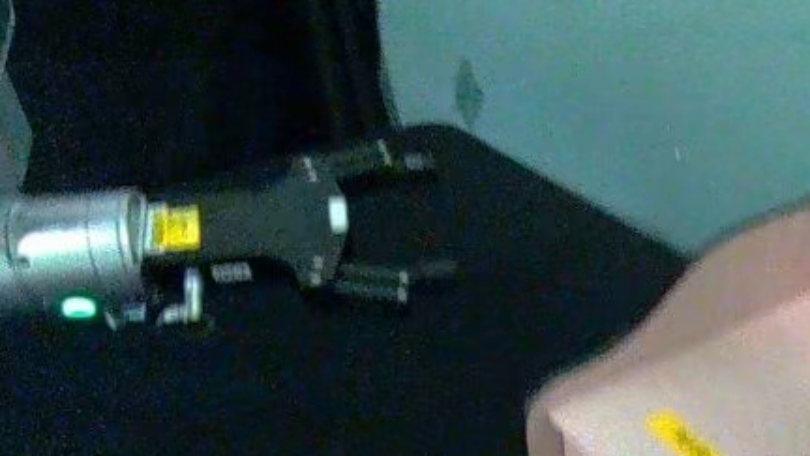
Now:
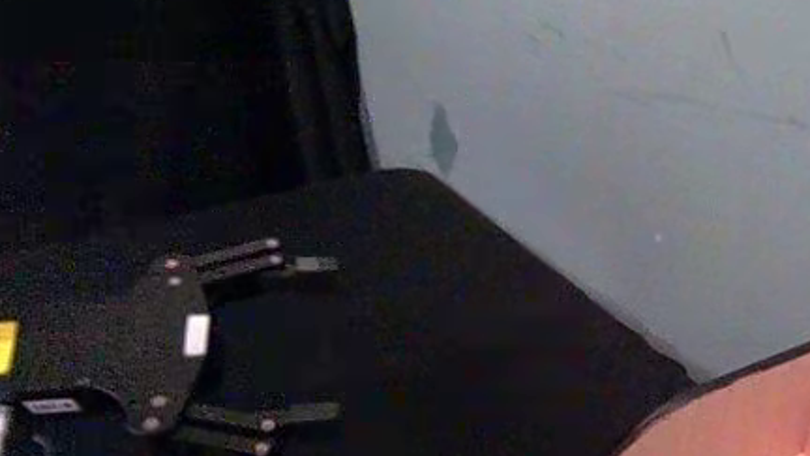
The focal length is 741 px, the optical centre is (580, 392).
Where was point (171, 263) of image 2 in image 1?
[308, 165]
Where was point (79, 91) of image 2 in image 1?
[133, 60]
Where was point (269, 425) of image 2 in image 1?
[406, 279]
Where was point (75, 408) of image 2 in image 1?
[248, 274]
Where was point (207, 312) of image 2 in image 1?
[343, 200]
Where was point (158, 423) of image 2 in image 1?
[320, 279]
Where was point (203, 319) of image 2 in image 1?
[341, 206]
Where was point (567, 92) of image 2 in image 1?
[593, 34]
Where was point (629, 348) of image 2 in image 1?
[655, 255]
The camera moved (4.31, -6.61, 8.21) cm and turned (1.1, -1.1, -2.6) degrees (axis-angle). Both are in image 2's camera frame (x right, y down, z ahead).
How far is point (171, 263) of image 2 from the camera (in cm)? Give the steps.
Match in image 1: (308, 165)
Lens distortion: small
Without the rotation = (308, 165) rotated by (-1.1, 1.1, 2.6) degrees = (336, 170)
Shift in x = 336 - 171 = 165 px
Pixels from centre = 336 - 580 = -244 px
Depth = (focal length × move right - pixels from centre × move ahead) / shift = (741 × 4.31 - (-244) × 8.21) / 165 = (3193.71 - (-2003.24)) / 165 = 5196.95 / 165 = 31.5 cm
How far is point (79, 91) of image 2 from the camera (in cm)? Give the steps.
Match in image 1: (133, 60)
Lens distortion: small
Without the rotation = (133, 60) rotated by (-1.1, 1.1, 2.6) degrees = (171, 61)
Shift in x = 171 - 79 = 92 px
Pixels from centre = 171 - 580 = -409 px
Depth = (focal length × move right - pixels from centre × move ahead) / shift = (741 × 4.31 - (-409) × 8.21) / 92 = (3193.71 - (-3357.89)) / 92 = 6551.6 / 92 = 71.2 cm
